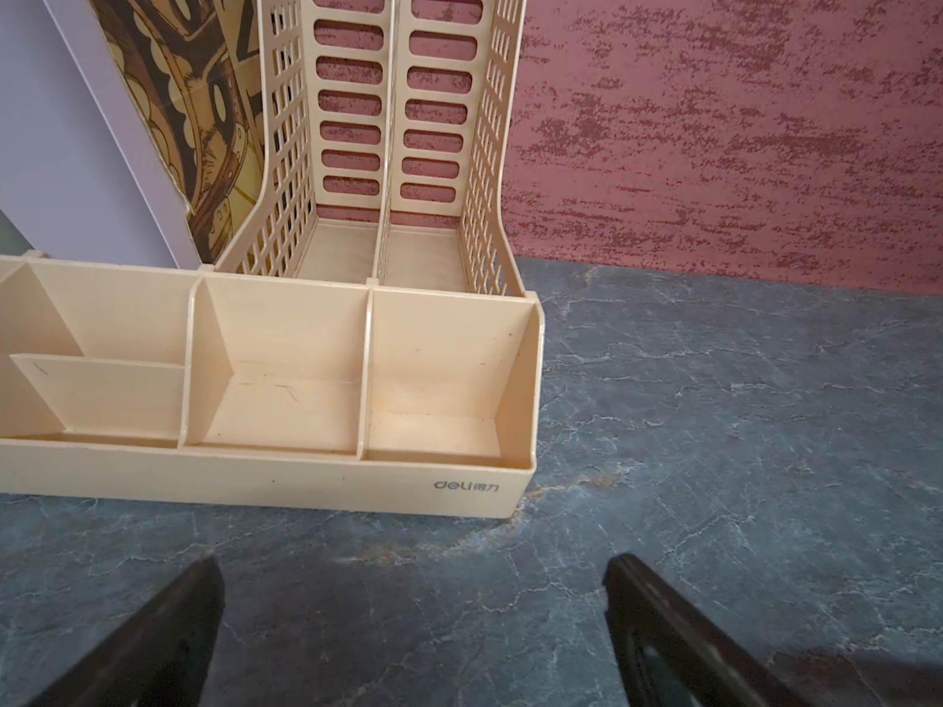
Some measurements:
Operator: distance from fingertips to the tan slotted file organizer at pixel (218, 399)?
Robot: 6.2 inches
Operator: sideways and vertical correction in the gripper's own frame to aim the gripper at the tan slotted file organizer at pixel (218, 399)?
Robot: left by 4.1 inches, down by 1.2 inches
